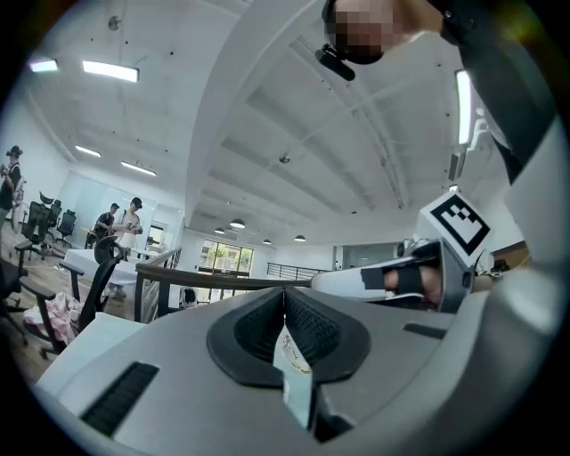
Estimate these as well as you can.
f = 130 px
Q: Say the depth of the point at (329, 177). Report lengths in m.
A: about 3.61m
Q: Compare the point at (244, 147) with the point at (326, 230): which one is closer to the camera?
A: the point at (244, 147)
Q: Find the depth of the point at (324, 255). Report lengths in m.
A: about 5.97m
